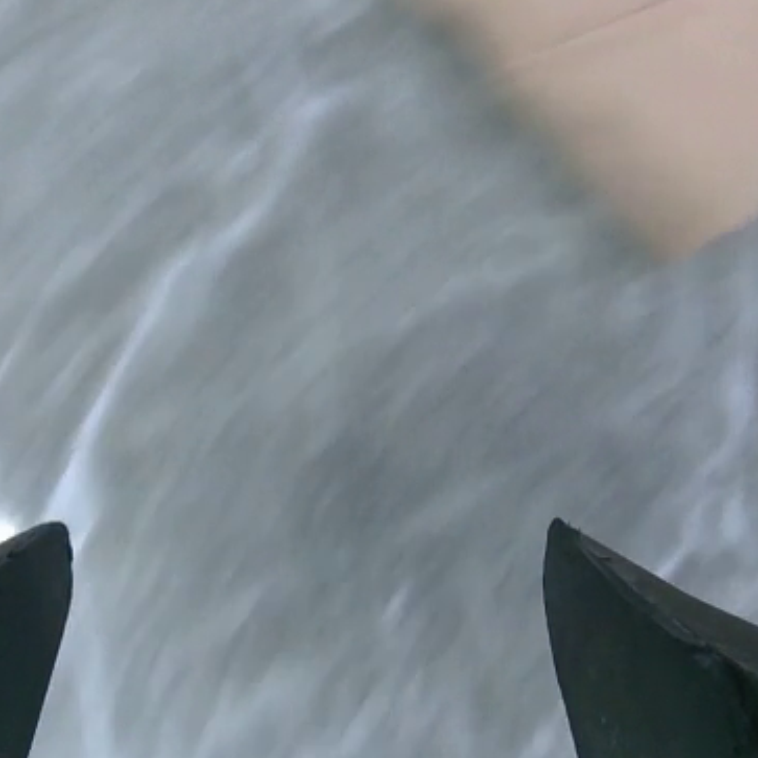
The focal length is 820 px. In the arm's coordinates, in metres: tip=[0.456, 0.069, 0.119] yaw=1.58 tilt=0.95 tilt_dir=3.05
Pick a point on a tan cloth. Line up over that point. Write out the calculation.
Tan cloth: at (577, 21)
Going straight down, the gripper lands at: (269, 528)
Error right in the picture ≈ 0.102 m
Error up in the picture ≈ 0.168 m
Picture right, in the arm's axes = (cos(yaw), sin(yaw)) = (cos(1.58), sin(1.58)) = (-0.009, 1.000)
Picture up, in the arm's axes = (-sin(yaw), cos(yaw)) = (-1.000, -0.009)
Move = error right * picture right + error up * picture up = 0.102 * (-0.009, 1.000) + 0.168 * (-1.000, -0.009) = (-0.169, 0.100) m
Target = tip + move = (0.456, 0.069) + (-0.169, 0.100) = (0.287, 0.169) m
Distance to move = sqrt((-0.169)^2 + 0.100^2) = 0.196 m
Lined up already (within 0.02 m)? 0.196 >= 0.02, so no
